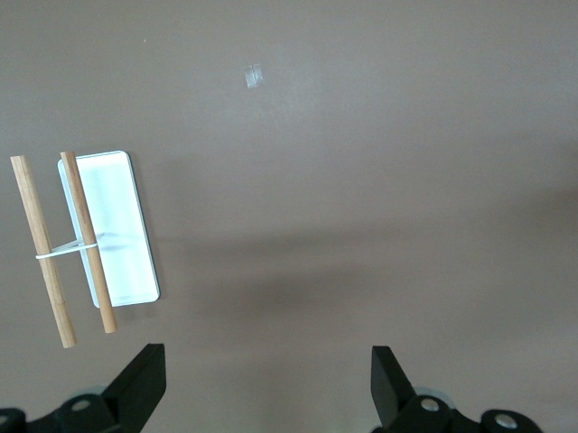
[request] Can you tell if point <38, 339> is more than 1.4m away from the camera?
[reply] No
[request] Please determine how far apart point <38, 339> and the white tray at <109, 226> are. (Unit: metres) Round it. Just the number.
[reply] 0.24
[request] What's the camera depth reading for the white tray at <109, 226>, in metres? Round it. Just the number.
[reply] 0.55
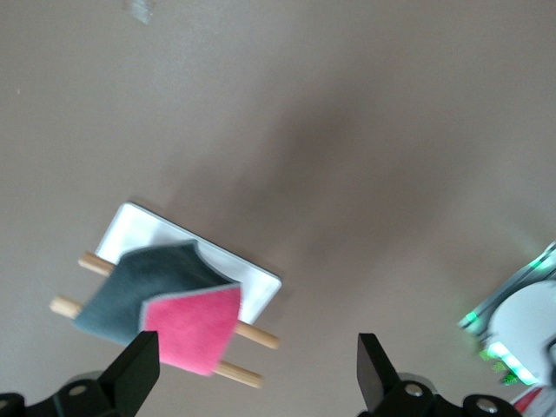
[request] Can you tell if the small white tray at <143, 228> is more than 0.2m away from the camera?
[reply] Yes
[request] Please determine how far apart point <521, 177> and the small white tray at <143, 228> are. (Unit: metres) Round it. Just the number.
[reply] 0.53
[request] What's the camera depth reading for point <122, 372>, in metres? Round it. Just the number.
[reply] 0.12
